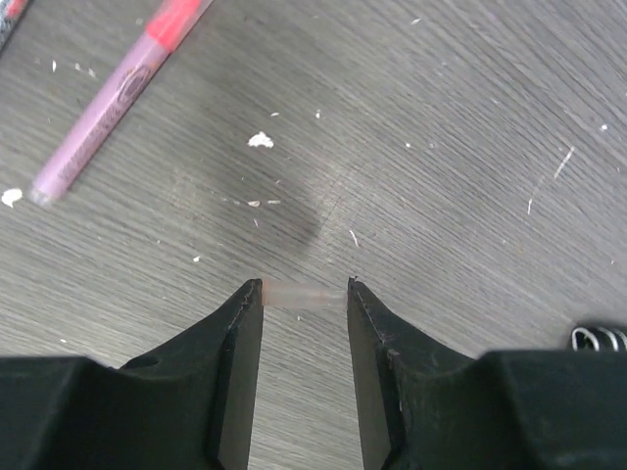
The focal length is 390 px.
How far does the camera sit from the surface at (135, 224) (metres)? About 0.172 m
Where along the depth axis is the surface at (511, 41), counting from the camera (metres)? About 0.169 m
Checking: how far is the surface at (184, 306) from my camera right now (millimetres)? About 189 mm
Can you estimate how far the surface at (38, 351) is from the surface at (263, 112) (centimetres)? About 15.8 cm
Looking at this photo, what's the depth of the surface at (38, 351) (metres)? About 0.186 m
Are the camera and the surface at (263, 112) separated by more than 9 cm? Yes
